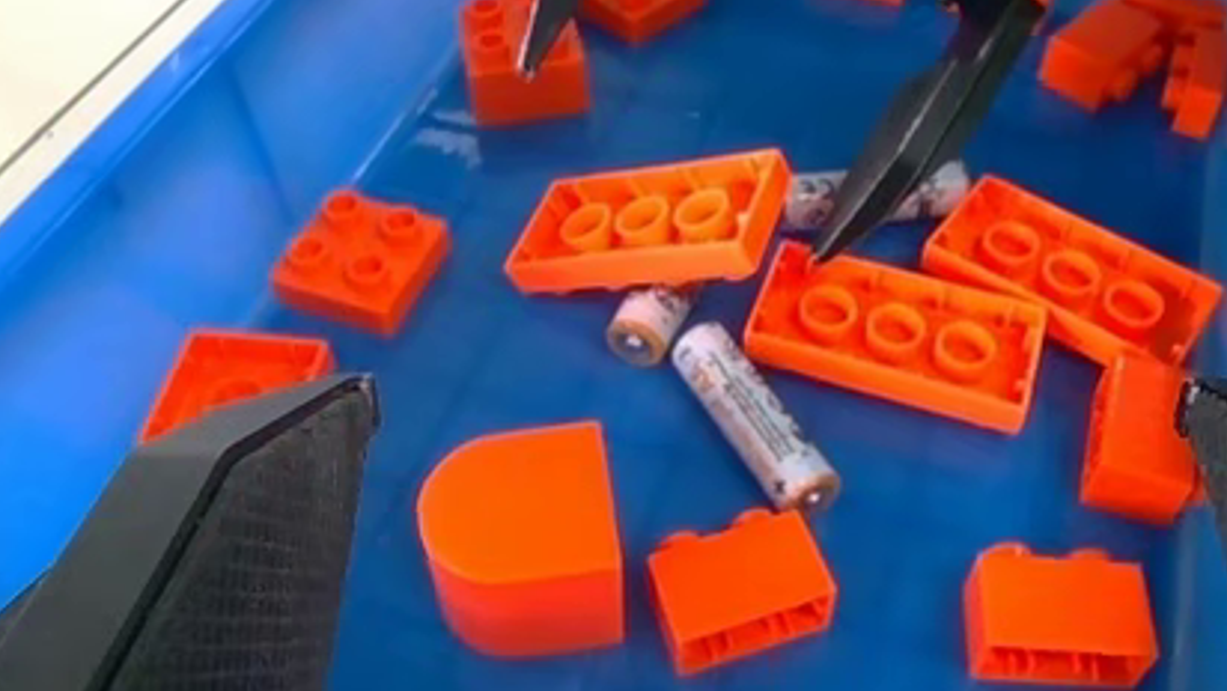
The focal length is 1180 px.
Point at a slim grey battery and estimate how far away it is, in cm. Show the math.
Pixel: (754, 424)
Opposite edges: (685, 332), (819, 507)
Span in pixels = sqrt((819 - 685)**2 + (507 - 332)**2) = 220 px
Actual span ~ 4.5 cm
Distance = focal length * actual span / span in pixels = 1180 * 4.5 / 220 = 24.1 cm
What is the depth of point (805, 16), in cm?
32.4
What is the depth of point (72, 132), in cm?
29.7
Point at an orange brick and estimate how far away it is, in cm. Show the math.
Pixel: (364, 260)
Opposite edges: (295, 239), (425, 282)
Span in pixels = sqrt((425 - 295)**2 + (282 - 239)**2) = 137 px
Actual span ~ 3.0 cm
Distance = focal length * actual span / span in pixels = 1180 * 3.0 / 137 = 25.8 cm
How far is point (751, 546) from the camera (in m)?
0.21
